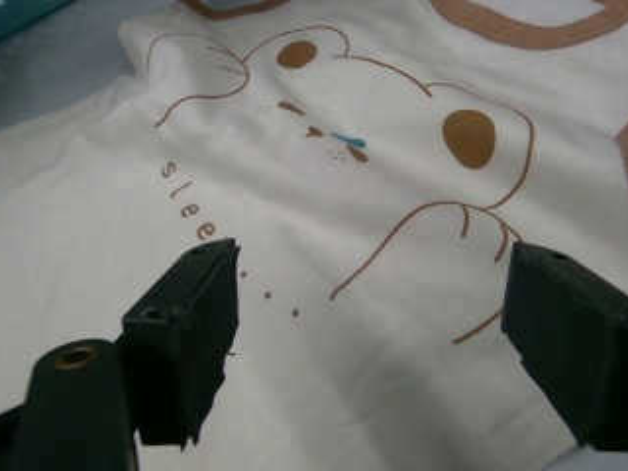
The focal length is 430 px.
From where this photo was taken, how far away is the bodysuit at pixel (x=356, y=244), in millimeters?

163 mm

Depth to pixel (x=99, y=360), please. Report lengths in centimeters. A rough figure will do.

7 cm

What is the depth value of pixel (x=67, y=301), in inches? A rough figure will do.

7 in

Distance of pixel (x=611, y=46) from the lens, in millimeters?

190 mm

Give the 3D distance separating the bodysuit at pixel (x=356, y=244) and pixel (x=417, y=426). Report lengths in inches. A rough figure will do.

3 in

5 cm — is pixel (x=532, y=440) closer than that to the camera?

no

